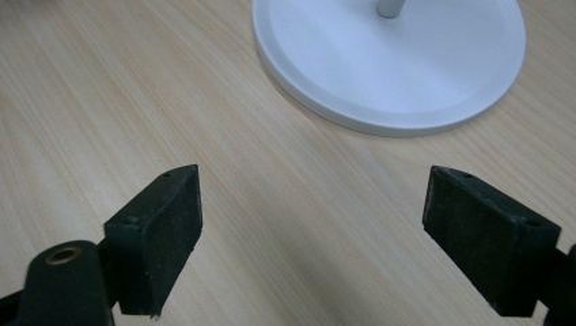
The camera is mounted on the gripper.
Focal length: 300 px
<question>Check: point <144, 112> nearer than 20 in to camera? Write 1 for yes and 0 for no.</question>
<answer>1</answer>
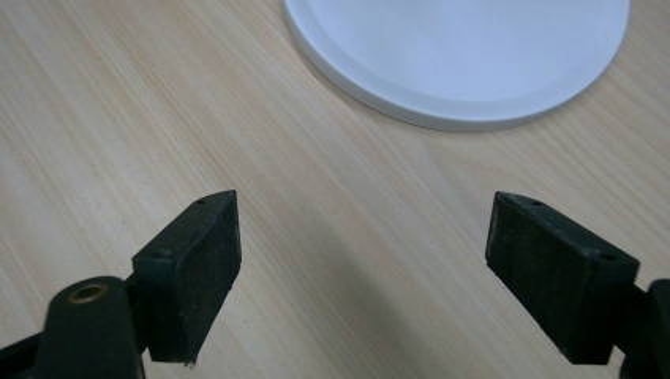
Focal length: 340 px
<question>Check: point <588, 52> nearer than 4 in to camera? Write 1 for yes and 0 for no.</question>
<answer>0</answer>
